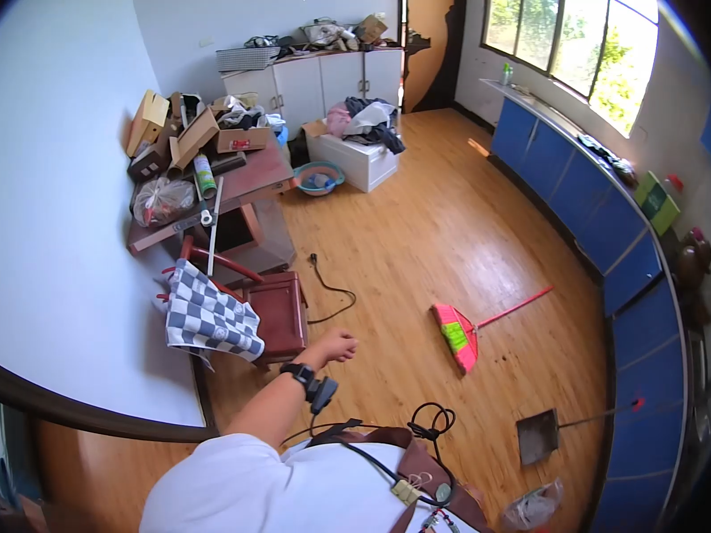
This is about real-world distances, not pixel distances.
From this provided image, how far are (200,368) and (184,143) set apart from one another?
1105 millimetres

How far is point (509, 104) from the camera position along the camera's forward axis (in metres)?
1.59

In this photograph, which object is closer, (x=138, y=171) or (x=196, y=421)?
(x=196, y=421)

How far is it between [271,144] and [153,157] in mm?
567

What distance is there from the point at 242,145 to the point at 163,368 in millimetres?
1022

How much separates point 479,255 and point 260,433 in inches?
63.95

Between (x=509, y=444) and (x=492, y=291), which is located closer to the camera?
(x=509, y=444)

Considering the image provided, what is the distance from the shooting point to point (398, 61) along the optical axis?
6.292ft

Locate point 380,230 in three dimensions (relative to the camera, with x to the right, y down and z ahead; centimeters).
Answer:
(16.2, -22.5, 171.3)

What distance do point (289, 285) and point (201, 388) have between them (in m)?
0.68

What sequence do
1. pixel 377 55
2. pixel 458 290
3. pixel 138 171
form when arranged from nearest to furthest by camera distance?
pixel 138 171 → pixel 458 290 → pixel 377 55

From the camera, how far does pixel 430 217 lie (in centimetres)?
177.6

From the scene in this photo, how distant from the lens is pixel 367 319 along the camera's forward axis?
1396 mm

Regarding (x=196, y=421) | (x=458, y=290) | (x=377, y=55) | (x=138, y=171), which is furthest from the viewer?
(x=377, y=55)

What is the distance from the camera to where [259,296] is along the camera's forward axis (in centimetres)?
115.4

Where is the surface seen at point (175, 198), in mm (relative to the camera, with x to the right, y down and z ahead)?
(-699, -272, 872)

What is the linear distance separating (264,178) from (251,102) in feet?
3.61

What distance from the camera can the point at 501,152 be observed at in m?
1.88

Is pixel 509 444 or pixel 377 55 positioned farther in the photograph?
pixel 377 55

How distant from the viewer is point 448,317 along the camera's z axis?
1.35 m

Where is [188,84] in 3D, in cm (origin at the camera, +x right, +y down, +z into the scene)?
(-125.3, -142.6, 145.6)

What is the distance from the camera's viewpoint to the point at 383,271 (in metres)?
1.54

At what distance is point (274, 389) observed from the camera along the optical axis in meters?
0.38
